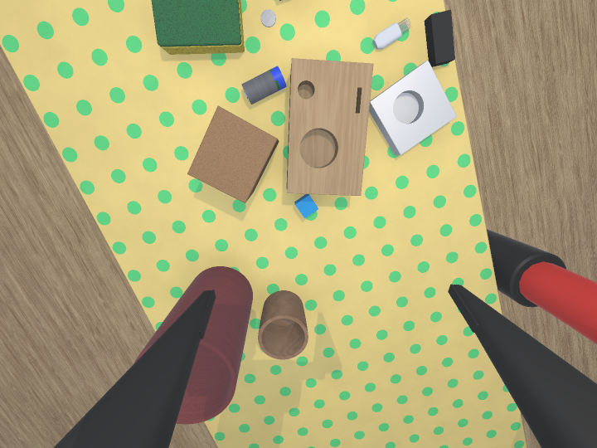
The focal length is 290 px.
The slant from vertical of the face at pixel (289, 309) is 1 deg.
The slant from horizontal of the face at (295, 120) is 0 deg.
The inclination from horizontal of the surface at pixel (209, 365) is 90 deg.
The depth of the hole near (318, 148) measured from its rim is 0.8 in.
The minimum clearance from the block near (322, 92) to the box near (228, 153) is 0.5 in.
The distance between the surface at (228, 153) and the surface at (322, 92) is 5.0 in.
